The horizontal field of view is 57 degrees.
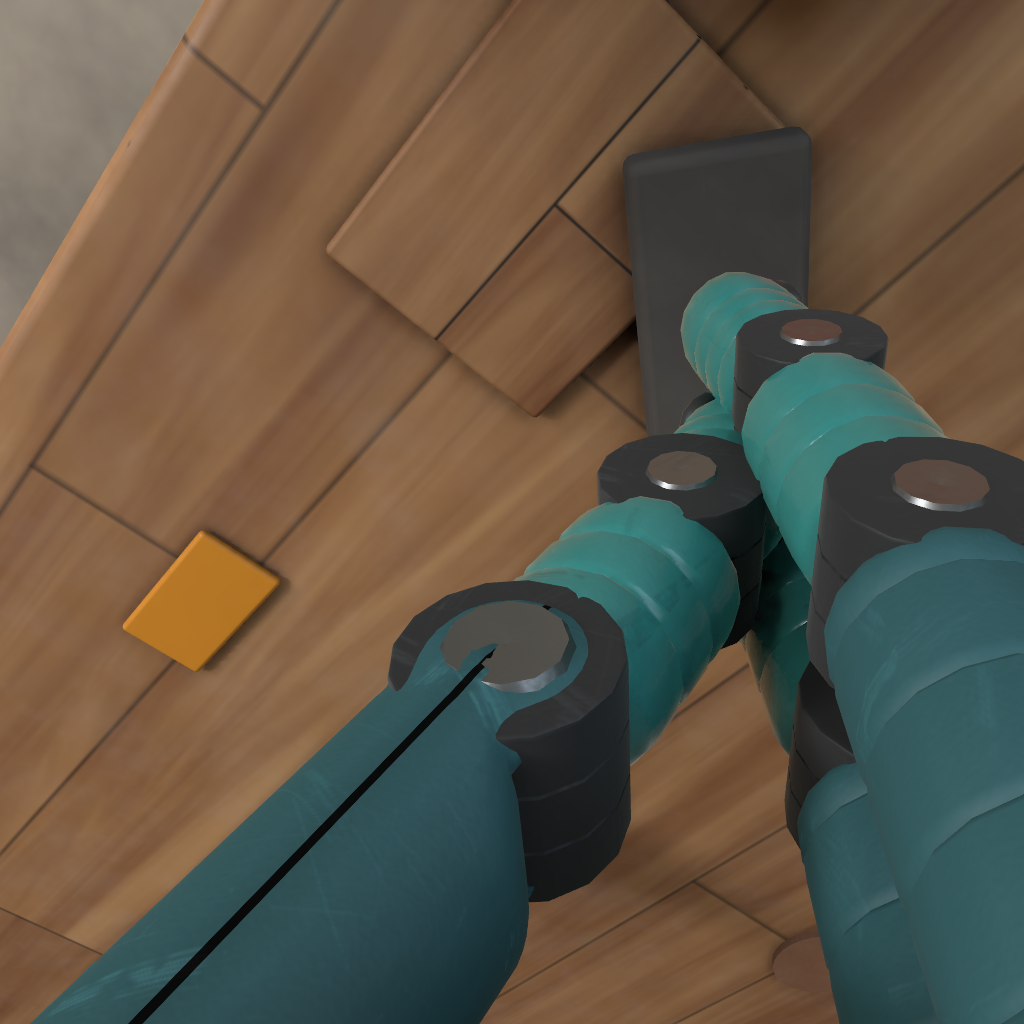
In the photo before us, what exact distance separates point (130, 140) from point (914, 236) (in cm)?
32.5

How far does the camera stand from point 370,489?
0.469m

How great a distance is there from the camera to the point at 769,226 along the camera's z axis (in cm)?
36.2

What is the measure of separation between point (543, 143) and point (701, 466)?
30.0 cm

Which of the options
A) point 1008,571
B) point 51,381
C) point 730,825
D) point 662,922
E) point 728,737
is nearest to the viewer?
point 1008,571

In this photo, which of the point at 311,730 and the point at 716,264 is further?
the point at 311,730

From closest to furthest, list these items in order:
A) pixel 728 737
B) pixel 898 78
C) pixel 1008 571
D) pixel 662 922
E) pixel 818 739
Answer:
1. pixel 1008 571
2. pixel 818 739
3. pixel 898 78
4. pixel 728 737
5. pixel 662 922

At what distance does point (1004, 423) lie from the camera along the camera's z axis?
43.1cm

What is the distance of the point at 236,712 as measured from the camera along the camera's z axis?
1.846 ft

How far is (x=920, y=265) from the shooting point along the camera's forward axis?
393 millimetres

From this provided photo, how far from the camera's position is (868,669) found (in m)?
0.065

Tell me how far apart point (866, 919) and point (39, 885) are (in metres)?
0.741

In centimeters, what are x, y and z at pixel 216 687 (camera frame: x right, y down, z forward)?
(-17.4, 10.3, 55.2)

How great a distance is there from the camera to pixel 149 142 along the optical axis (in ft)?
1.253

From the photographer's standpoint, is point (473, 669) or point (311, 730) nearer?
point (473, 669)

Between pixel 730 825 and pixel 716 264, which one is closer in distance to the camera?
pixel 716 264

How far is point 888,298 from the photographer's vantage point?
0.401 meters

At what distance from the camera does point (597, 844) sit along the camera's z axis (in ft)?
0.261

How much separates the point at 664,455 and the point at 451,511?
374 mm

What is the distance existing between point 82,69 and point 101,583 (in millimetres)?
845

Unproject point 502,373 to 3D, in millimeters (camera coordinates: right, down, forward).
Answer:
(-4, -62, 422)

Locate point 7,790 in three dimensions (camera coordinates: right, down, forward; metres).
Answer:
(-0.331, 0.183, 0.614)

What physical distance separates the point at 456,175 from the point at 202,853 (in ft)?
1.613
